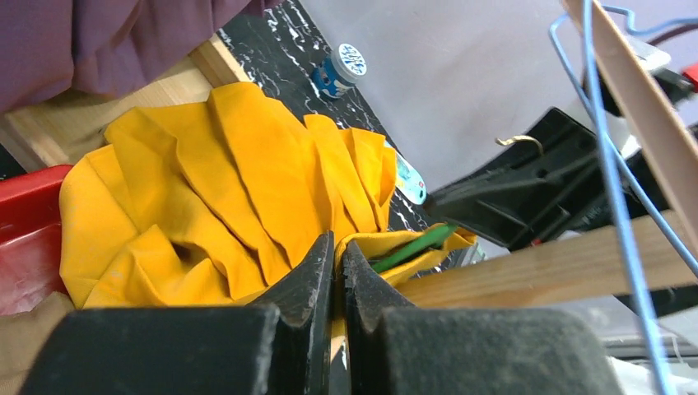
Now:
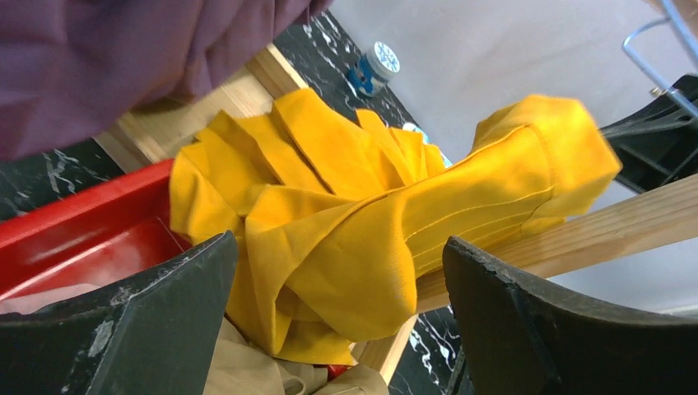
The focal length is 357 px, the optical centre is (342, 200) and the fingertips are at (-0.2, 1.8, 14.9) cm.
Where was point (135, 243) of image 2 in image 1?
[39, 248]
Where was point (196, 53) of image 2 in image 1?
[86, 53]
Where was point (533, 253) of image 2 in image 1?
[452, 291]
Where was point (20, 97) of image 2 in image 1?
out of view
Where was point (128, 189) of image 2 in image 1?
[2, 199]
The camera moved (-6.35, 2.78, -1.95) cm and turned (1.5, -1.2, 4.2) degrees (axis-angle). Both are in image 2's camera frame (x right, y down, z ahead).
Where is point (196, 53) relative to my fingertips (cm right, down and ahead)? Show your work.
In image 1: (86, 53)
Lens distortion: small
With the camera's turn undone = (86, 53) rotated by (-1.5, 1.2, -4.2) degrees = (90, 84)
Disparity in x = 90 - 196 = -106 px
Pixels from centre = 90 - 342 = -252 px
Depth = (focal length * move right - pixels from centre * move ahead) / disparity = (357 * (-6.35) - (-252) * (-1.95)) / (-106) = (-2266.95 - 491.4) / (-106) = -2758.35 / (-106) = 26.0 cm
Right of the camera ≈ -10.8 cm
Down from the camera ≈ -10.8 cm
From the fingertips = (right, down, depth) - fingertips = (-10.8, -10.8, 26.0) - (-0.2, 1.8, 14.9) = (-10.6, -12.6, 11.1) cm
Between the fingers? no
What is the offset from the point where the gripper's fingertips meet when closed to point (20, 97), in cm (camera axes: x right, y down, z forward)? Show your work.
In image 1: out of view, so can't triangulate
Estimated depth ≈ 18.8 cm
Right of the camera ≈ -17.2 cm
Down from the camera ≈ -5.5 cm
From the fingertips = (right, down, depth) - fingertips = (-17.2, -5.5, 18.8) - (-0.2, 1.8, 14.9) = (-17.0, -7.3, 3.9) cm
Between the fingers? no
